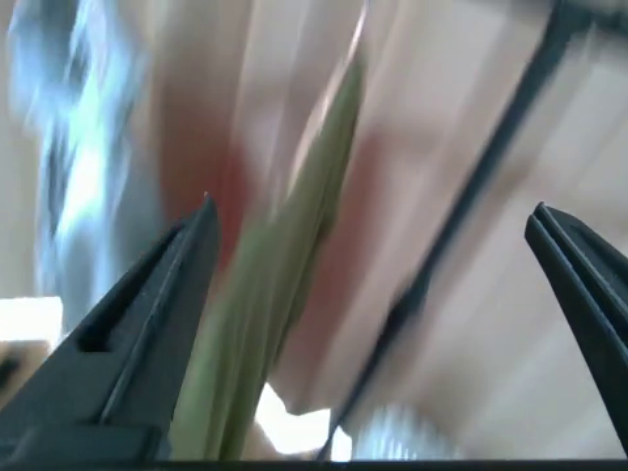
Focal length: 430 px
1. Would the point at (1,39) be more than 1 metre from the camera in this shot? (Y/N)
N.
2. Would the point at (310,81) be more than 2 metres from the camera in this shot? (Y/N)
N.
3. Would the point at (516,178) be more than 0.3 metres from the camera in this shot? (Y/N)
Y.
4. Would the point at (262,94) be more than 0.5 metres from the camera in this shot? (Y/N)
Y.
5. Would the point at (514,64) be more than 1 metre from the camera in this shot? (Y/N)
N.
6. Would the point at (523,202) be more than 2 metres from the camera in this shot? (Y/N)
N.
